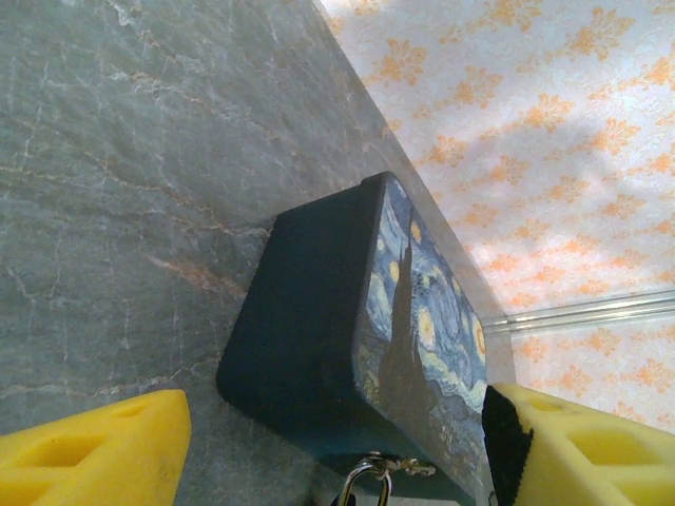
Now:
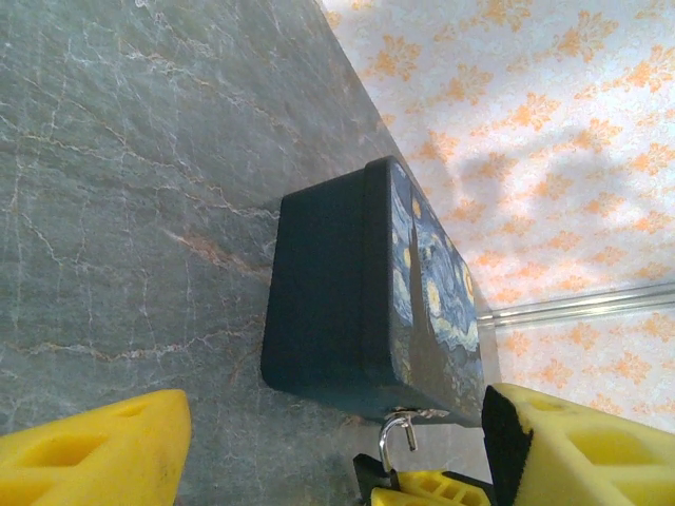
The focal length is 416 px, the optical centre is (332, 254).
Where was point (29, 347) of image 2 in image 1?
out of view
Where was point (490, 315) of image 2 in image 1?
[505, 320]
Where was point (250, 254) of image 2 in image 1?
[243, 275]
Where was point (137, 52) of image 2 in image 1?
[121, 72]
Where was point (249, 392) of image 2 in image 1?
[241, 421]
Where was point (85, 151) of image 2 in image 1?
[62, 179]
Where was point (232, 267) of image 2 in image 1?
[223, 290]
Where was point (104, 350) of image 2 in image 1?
[81, 388]
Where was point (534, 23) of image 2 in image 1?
[544, 22]
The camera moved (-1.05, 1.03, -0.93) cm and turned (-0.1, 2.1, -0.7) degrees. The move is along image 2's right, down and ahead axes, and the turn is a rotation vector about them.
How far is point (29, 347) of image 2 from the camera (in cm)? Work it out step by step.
Same point in image 1: out of view, so can't triangulate
Depth by eye ≈ 12.6 cm
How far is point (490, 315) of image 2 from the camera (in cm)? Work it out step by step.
Same point in image 1: (505, 320)
Lens distortion: small
With the camera's turn undone = (505, 320) rotated by (0.1, -2.1, 0.7) degrees = (487, 320)
Shift in y = 320 - 315 = 5 px, too small to triangulate
Depth by eye ≈ 87.2 cm
